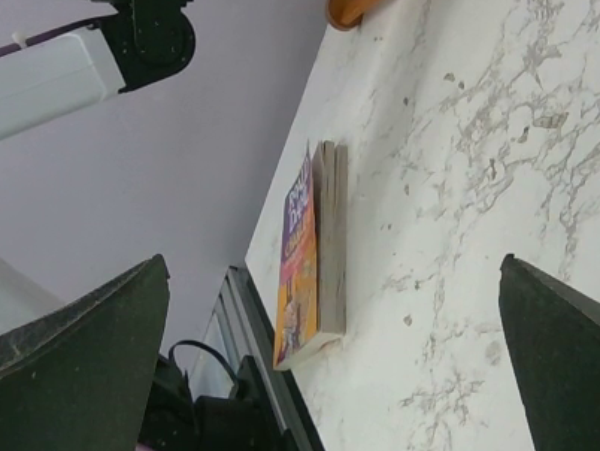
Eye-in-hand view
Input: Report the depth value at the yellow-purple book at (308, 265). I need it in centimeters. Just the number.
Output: 54.0
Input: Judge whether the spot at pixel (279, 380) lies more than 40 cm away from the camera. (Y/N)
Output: Y
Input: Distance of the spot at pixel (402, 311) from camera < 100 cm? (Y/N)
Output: Y
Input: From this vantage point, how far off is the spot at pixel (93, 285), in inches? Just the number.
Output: 32.9
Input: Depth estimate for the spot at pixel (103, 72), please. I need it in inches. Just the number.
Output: 17.5
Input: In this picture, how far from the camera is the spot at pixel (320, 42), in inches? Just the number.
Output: 30.8
